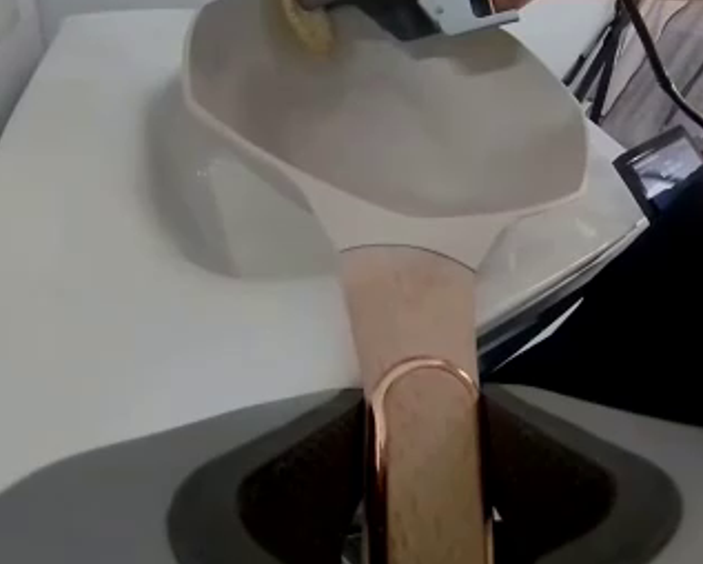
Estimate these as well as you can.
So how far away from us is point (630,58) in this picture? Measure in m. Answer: 0.570 m
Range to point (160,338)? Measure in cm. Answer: 14.8 cm
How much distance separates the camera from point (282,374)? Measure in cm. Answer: 15.4 cm
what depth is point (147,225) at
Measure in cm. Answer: 17.1 cm
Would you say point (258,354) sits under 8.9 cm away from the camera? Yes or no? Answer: no
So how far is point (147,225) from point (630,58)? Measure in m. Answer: 1.100 m
